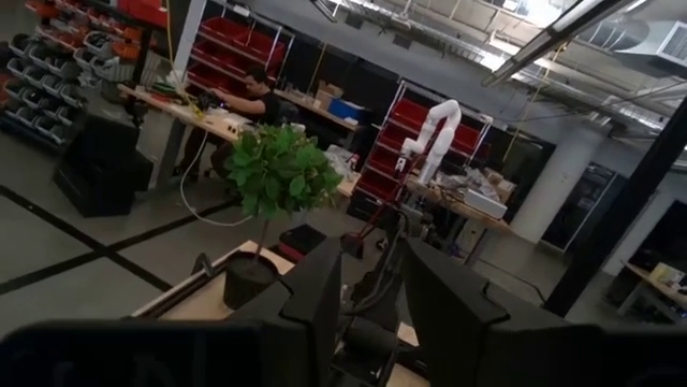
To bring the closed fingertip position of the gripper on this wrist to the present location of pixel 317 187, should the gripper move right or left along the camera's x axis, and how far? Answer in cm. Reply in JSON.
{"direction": "left", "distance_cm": 6.3}

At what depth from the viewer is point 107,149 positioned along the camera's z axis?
2.05 meters

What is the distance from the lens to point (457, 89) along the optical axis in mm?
4697

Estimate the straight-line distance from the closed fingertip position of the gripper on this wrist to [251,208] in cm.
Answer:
58.0

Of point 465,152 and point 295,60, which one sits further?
point 295,60

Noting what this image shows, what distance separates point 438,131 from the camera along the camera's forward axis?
2360 millimetres

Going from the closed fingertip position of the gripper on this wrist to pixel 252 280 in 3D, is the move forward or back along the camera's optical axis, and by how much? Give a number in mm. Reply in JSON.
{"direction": "forward", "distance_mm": 639}

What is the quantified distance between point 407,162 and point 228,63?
3107 mm

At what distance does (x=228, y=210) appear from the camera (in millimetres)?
3079

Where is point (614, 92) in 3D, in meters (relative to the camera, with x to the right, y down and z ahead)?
(3.007, -1.159, 3.845)

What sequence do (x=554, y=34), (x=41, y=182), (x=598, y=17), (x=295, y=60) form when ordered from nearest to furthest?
1. (x=598, y=17)
2. (x=41, y=182)
3. (x=554, y=34)
4. (x=295, y=60)

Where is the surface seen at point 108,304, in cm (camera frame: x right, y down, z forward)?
(-113.2, 51.6, 164.5)

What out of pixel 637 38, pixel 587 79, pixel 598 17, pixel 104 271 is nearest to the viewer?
pixel 104 271

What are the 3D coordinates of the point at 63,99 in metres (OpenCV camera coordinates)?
(-1.987, -0.685, 2.423)

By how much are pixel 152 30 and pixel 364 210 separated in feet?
8.68

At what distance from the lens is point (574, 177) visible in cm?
499.8

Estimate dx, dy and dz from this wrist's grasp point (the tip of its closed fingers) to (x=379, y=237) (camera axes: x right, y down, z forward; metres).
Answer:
(0.374, 0.440, 3.862)

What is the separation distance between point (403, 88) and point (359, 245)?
2.23 metres

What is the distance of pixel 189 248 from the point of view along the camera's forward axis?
7.667ft

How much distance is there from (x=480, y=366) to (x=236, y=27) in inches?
207.42

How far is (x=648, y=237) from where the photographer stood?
4831 mm

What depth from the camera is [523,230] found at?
5.26 meters

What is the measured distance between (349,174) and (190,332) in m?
2.46

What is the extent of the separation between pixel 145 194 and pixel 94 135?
832 millimetres

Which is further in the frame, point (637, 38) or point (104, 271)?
point (637, 38)

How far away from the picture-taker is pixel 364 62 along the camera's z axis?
14.950 ft

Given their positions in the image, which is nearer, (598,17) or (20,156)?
(598,17)
